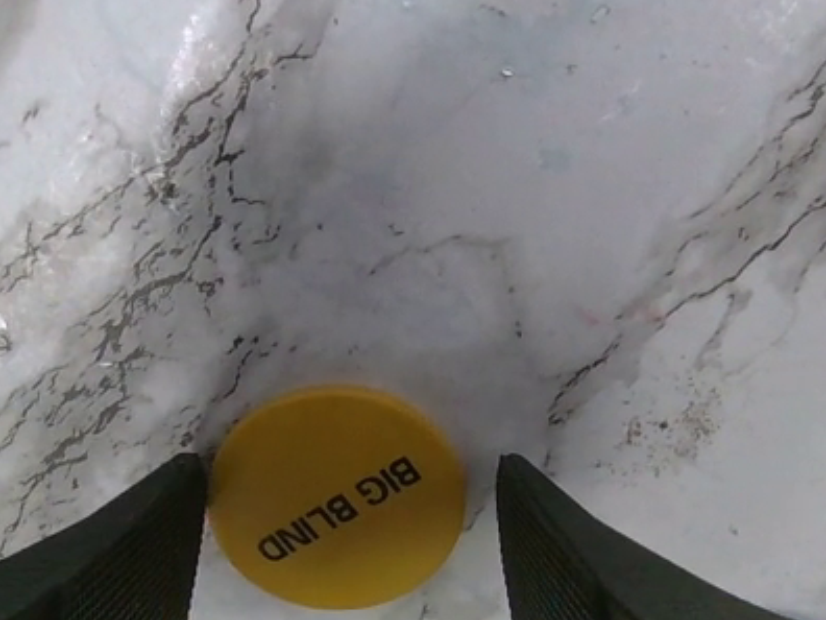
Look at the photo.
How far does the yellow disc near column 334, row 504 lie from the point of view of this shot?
15.2 cm.
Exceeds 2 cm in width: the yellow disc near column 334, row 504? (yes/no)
Yes.
